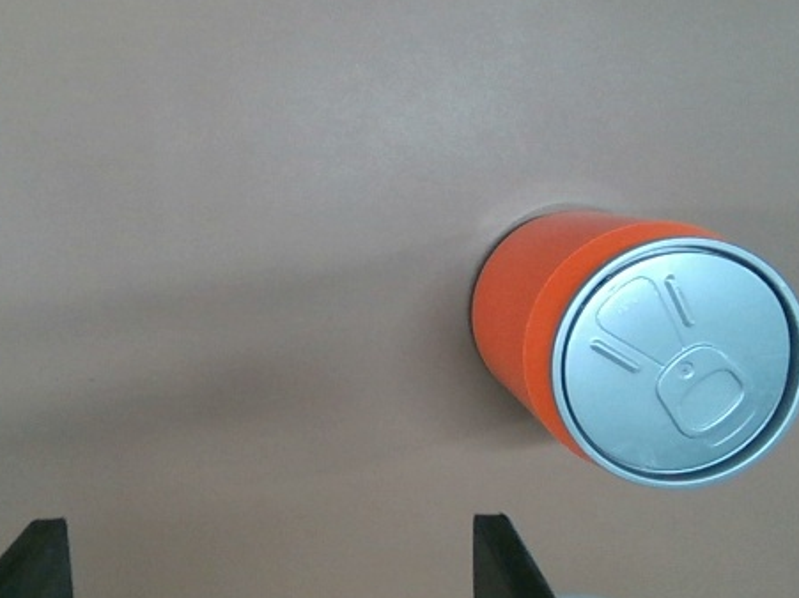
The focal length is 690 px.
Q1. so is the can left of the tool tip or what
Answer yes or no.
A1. No.

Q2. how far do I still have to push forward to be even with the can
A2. 27 cm.

